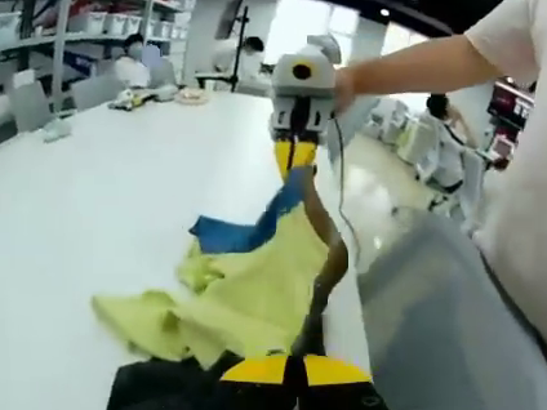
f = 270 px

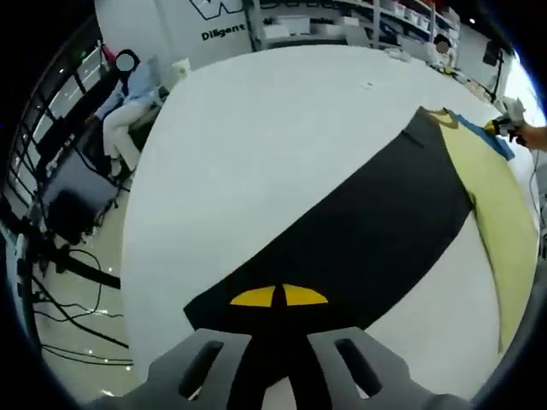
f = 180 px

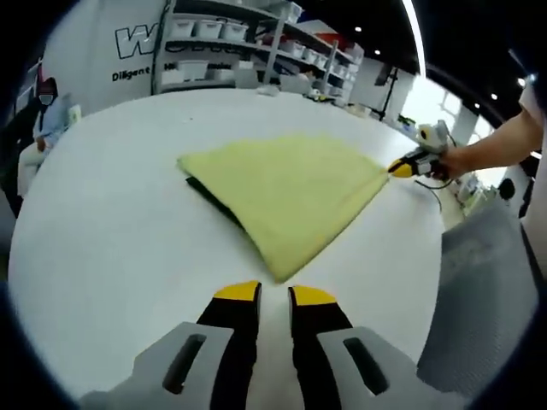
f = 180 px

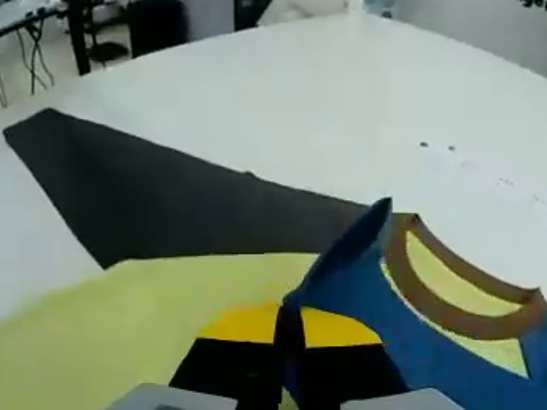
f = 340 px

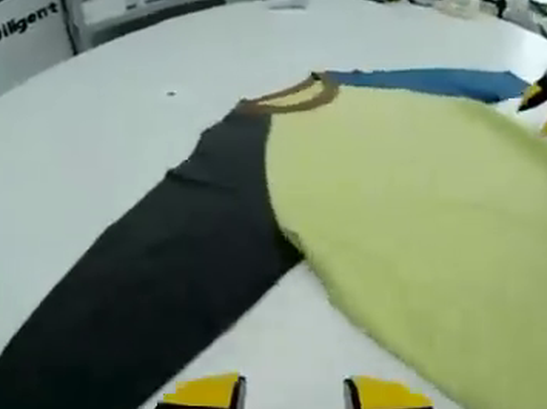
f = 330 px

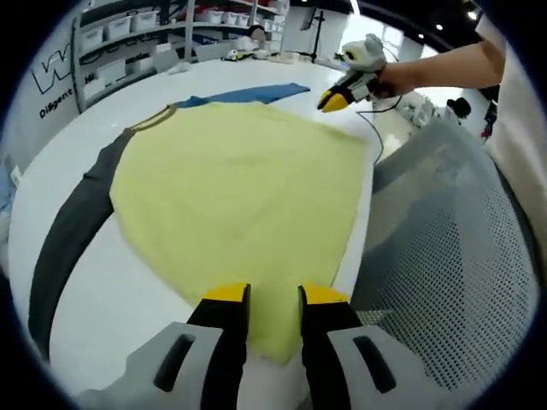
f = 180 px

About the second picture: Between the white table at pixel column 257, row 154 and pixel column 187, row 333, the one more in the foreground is pixel column 187, row 333.
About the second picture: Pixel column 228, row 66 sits 497 mm from the camera.
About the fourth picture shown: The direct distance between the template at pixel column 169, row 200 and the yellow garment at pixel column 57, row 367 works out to 160 mm.
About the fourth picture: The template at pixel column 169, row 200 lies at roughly 267 mm from the camera.
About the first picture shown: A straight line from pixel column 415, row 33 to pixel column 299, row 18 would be 2552 mm long.
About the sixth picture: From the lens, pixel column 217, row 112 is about 316 mm away.
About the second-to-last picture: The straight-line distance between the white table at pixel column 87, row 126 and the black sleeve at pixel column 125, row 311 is 298 mm.
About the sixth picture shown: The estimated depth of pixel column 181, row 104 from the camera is 337 mm.
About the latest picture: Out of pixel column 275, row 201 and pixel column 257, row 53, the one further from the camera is pixel column 257, row 53.
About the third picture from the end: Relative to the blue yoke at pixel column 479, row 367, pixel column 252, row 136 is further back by 183 mm.
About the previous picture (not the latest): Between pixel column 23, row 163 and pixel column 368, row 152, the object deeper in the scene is pixel column 23, row 163.
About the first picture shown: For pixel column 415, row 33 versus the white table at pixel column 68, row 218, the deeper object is pixel column 415, row 33.
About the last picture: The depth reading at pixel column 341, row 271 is 156 mm.
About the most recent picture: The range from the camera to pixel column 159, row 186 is 184 mm.
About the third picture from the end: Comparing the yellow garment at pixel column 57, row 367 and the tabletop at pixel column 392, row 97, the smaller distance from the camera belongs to the yellow garment.
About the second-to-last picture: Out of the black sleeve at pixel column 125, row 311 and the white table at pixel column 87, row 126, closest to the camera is the black sleeve.
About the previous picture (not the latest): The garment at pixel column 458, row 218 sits 226 mm from the camera.
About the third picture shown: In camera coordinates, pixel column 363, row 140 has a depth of 565 mm.
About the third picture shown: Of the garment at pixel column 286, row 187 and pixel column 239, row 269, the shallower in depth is pixel column 239, row 269.
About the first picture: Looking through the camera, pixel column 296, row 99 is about 342 mm away.
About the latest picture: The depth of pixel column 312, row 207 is 197 mm.
